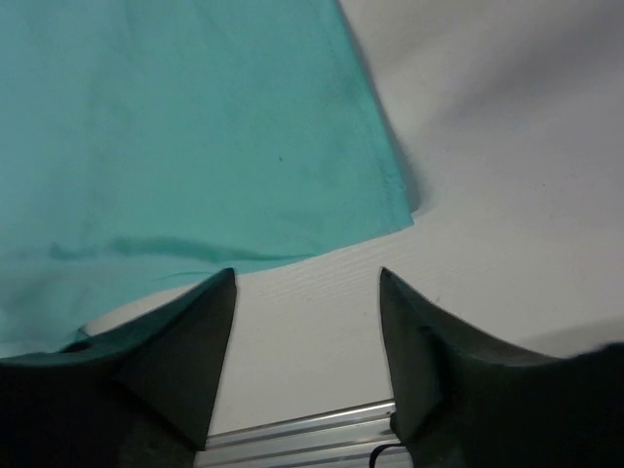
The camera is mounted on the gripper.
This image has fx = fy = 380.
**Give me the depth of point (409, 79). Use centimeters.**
~20.1 centimeters

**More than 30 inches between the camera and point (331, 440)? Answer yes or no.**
No

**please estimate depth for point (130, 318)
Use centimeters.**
~36.1 centimeters

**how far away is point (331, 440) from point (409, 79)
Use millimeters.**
~342 millimeters

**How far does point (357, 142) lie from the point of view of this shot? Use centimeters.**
~22.3 centimeters

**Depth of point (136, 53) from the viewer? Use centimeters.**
~22.7 centimeters

